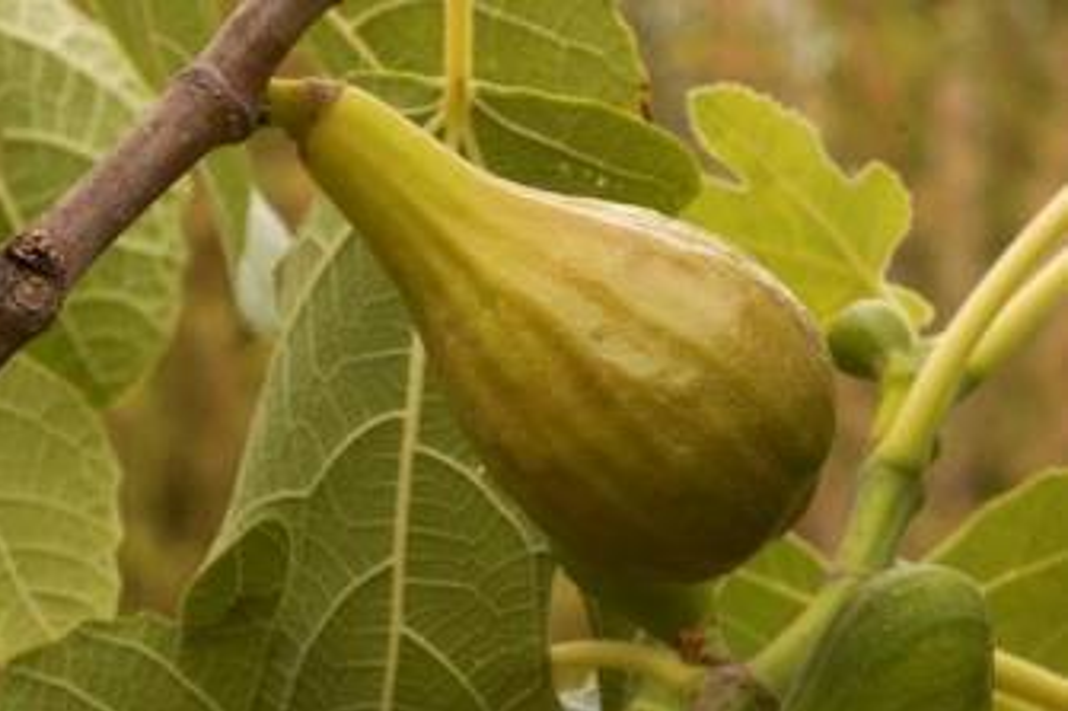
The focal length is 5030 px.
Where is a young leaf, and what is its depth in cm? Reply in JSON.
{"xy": [798, 202], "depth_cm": 72.1}
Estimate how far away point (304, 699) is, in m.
0.645
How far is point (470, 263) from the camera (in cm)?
55.4
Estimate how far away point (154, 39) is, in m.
0.701
